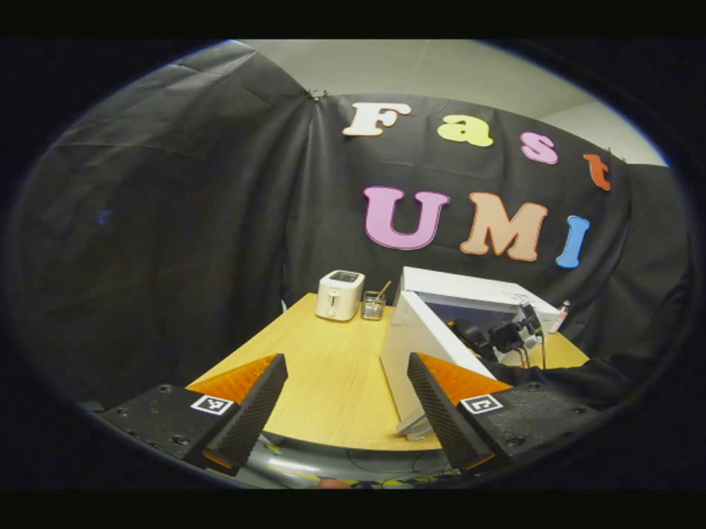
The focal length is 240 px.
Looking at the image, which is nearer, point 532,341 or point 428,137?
point 532,341

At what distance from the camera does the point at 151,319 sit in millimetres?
476

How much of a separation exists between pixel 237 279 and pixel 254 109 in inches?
28.22

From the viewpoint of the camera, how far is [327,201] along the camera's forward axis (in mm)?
905

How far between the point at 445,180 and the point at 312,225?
0.569m

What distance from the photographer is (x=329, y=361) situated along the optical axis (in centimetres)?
55.3

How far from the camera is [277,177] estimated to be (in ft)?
2.746

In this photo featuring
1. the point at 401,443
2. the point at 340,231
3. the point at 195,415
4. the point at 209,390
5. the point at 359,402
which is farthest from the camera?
the point at 340,231

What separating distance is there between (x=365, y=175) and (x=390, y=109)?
0.349 m

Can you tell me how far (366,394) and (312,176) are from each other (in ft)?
2.888

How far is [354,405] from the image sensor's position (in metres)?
0.400

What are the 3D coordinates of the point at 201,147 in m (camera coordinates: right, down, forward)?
(-0.444, -0.398, 0.501)

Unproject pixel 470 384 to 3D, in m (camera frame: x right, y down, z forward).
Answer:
(0.060, 0.068, 0.093)

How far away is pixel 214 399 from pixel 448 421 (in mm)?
95

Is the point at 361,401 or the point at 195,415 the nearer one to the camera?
the point at 195,415

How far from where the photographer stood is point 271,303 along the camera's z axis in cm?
100.3

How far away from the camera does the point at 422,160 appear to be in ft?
2.560

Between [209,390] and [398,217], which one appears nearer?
[209,390]

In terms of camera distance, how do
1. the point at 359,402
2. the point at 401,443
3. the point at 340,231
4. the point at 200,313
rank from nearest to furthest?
the point at 401,443, the point at 359,402, the point at 200,313, the point at 340,231

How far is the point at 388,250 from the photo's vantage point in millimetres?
907

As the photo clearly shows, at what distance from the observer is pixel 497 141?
0.680 m

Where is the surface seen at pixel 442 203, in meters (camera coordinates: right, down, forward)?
(0.334, -0.259, 0.807)

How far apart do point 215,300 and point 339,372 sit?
51.4 cm
